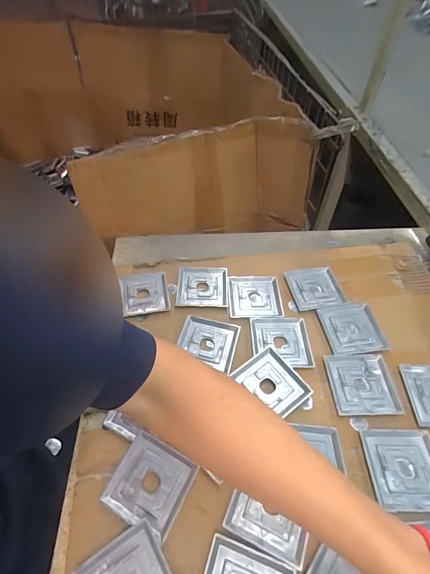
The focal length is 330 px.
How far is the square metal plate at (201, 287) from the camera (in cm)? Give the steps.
Endpoints: (177, 287), (227, 287)
Actual size ≈ 9.2 cm
Size in the image = 227 − 177 = 50 px
Depth = focal length × actual size ÷ size in the image = 330 × 9.2 ÷ 50 = 60.7 cm
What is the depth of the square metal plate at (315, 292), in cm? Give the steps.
Endpoints: (290, 292), (337, 282)
Actual size ≈ 8.9 cm
Size in the image = √((337 − 290)² + (292 − 282)²) = 48 px
Depth = focal length × actual size ÷ size in the image = 330 × 8.9 ÷ 48 = 61.2 cm
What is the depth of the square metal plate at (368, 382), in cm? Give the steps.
Endpoints: (323, 357), (403, 413)
Actual size ≈ 14.3 cm
Size in the image = √((403 − 323)² + (413 − 357)²) = 98 px
Depth = focal length × actual size ÷ size in the image = 330 × 14.3 ÷ 98 = 48.2 cm
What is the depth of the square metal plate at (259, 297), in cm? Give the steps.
Endpoints: (228, 297), (280, 297)
Actual size ≈ 9.5 cm
Size in the image = 280 − 228 = 52 px
Depth = focal length × actual size ÷ size in the image = 330 × 9.5 ÷ 52 = 60.3 cm
